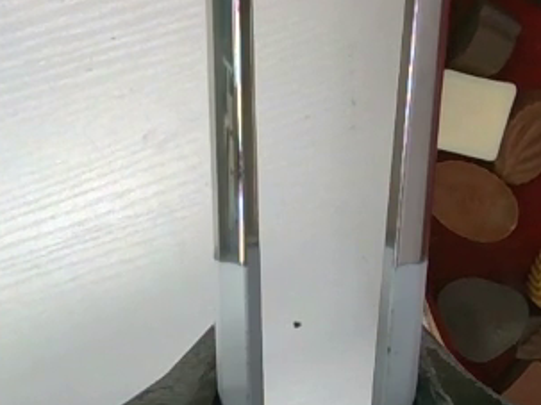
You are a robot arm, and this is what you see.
* **farther from camera (pixel [411, 95] vs pixel [456, 300]):** pixel [456, 300]
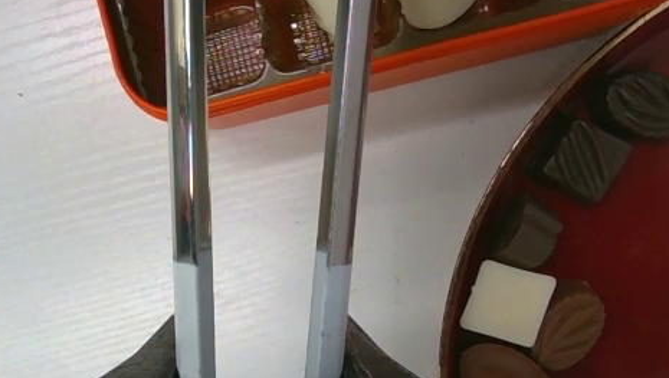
* **farther from camera (pixel [151, 352] vs pixel [120, 122]):** pixel [120, 122]
